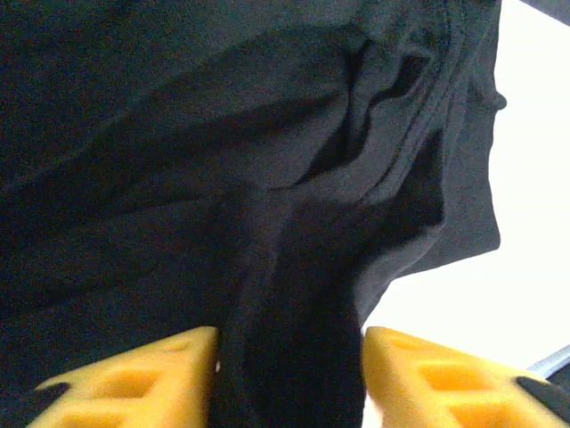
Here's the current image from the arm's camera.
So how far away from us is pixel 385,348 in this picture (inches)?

It's roughly 3 in from the lens.

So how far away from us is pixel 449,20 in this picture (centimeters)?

About 16 cm.

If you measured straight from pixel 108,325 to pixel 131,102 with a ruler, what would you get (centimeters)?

Somewhere around 8 cm.

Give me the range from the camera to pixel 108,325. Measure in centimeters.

13 cm from the camera.

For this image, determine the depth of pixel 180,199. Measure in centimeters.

It's 14 cm away.

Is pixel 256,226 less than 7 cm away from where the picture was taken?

No.

